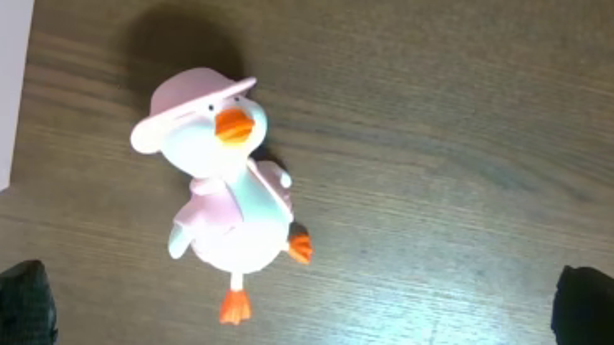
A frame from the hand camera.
(1) How far away along the pointing direction is the plush duck @ (203, 126) from the gripper fingertips? Give it in inches. Leave out the unit.
Solution: 5.7
(2) Gripper pointing at the plush duck @ (203, 126) with under 1.4 inches of offset from its axis?
Solution: no
